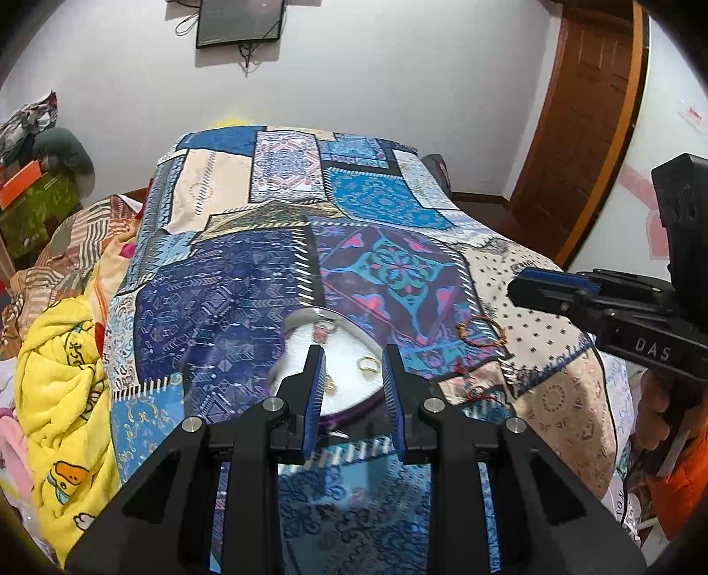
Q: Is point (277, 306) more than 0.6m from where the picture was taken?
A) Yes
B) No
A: B
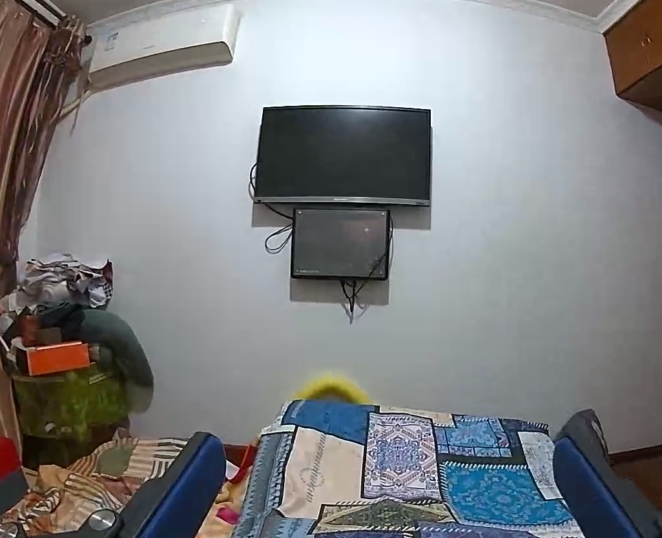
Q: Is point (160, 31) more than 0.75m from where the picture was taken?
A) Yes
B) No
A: A
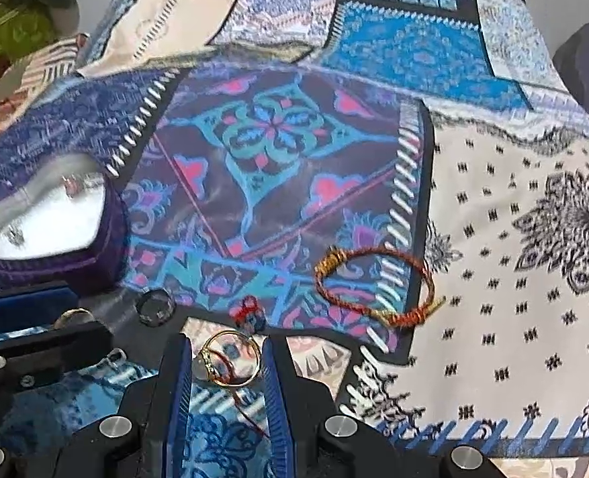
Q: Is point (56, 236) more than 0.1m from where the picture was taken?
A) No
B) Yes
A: B
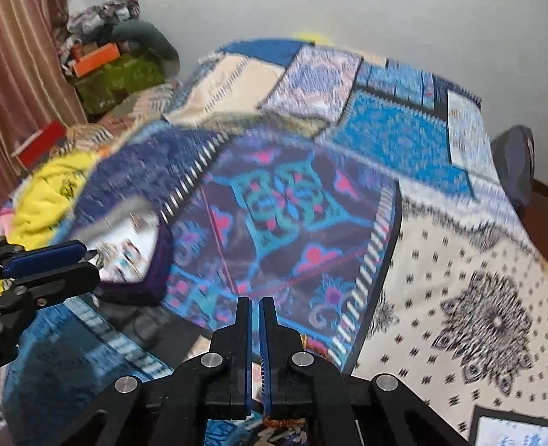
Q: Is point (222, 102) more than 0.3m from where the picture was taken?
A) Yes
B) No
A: A
